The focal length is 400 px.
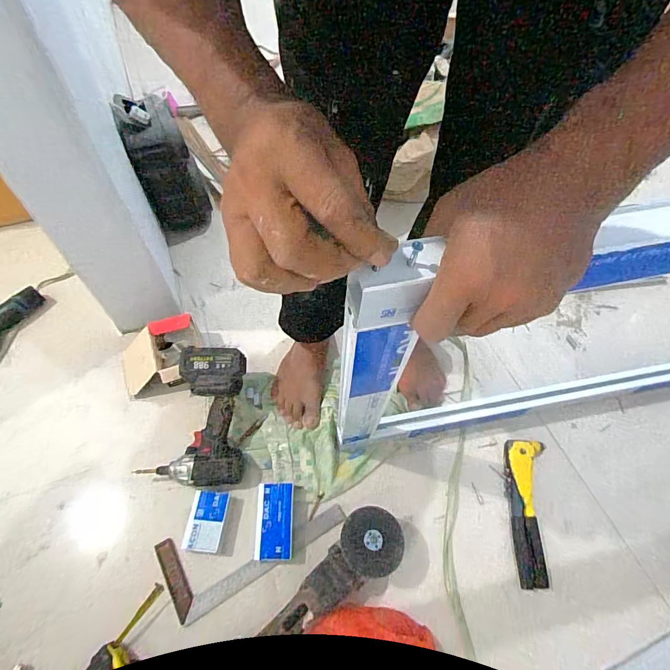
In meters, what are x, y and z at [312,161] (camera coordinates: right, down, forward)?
(-0.012, -0.093, 0.214)

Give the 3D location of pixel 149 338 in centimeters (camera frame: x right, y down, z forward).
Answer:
(-38.3, 0.7, 82.6)

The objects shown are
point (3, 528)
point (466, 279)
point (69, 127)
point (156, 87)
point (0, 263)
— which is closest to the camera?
point (466, 279)

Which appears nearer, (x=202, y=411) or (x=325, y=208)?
(x=325, y=208)

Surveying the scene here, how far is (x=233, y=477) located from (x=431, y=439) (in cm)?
38.8

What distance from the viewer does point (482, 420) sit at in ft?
2.696

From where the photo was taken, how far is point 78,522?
0.714 m

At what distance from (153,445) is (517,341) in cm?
83.3

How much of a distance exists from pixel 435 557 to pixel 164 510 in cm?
48.4

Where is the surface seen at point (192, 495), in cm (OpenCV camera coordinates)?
(-26.0, 29.4, 73.2)

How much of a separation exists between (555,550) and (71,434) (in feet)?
3.081

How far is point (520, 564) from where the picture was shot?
2.237ft

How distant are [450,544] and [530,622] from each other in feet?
0.511

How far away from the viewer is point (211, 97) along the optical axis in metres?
0.281

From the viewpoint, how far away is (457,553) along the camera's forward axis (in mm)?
695

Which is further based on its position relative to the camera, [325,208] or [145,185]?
[145,185]

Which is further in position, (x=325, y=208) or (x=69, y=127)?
(x=69, y=127)

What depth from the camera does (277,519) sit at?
0.684 metres

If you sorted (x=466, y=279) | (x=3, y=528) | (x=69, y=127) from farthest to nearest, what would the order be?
1. (x=3, y=528)
2. (x=69, y=127)
3. (x=466, y=279)

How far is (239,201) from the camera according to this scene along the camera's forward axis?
0.233 m

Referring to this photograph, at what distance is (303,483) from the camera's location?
0.752 meters

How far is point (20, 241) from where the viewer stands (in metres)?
1.108

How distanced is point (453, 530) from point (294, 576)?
0.289 metres
